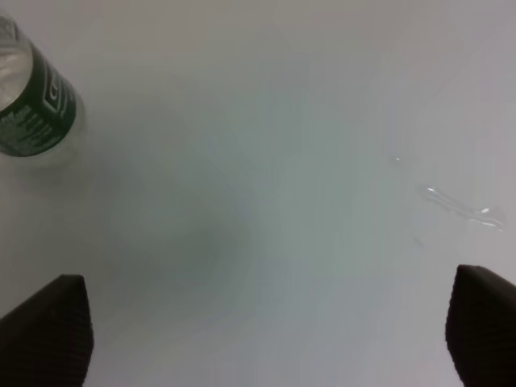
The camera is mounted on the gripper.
Should the end effector go left or right so it's aligned with the bottle?
=> Left.
How far above or below the gripper's pointing line is the bottle in the wrist camera image, in cm?
=> Up 2.0cm.
Find the depth of the bottle. Answer in cm.
=> Approx. 25.1cm.
